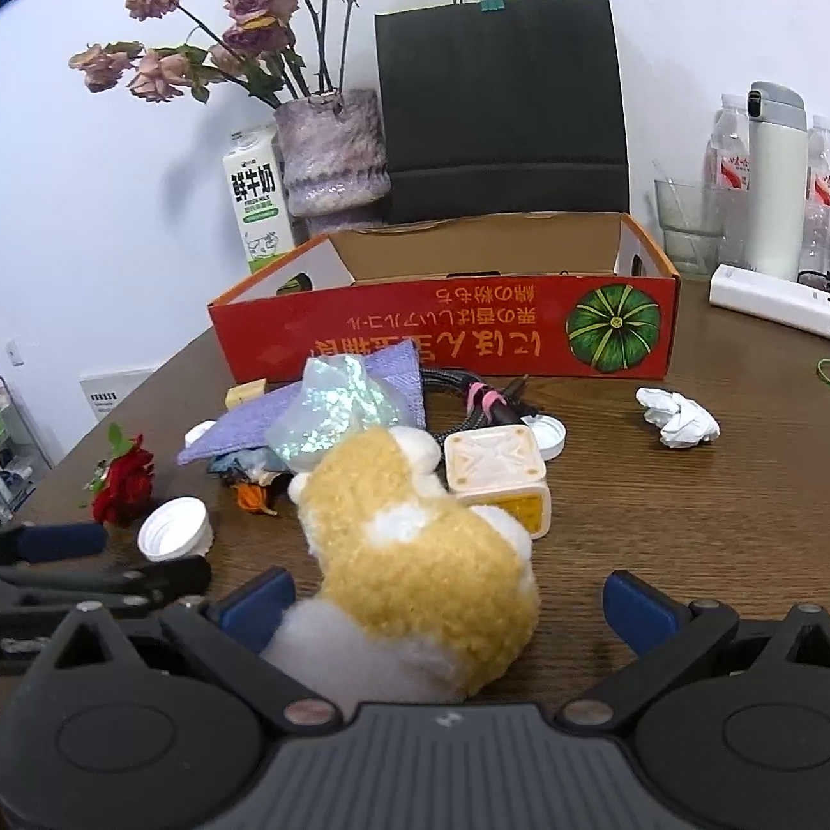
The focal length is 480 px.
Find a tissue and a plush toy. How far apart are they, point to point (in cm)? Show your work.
Tissue: at (686, 424), depth ≈ 21.5 cm
Plush toy: at (423, 609), depth ≈ 11.8 cm
Difference across the image ≈ 13.5 cm
Depth difference = 21.5 - 11.8 = 9.7 cm
Total distance = √(difference across the image² + depth difference²) = √(13.5² + 9.7²) = 16.6 cm
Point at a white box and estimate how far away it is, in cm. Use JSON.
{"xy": [253, 168], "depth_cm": 47.8}
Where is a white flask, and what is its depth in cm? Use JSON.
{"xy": [777, 133], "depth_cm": 28.8}
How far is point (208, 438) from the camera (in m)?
0.248
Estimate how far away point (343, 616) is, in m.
0.121
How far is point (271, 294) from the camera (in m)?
0.382
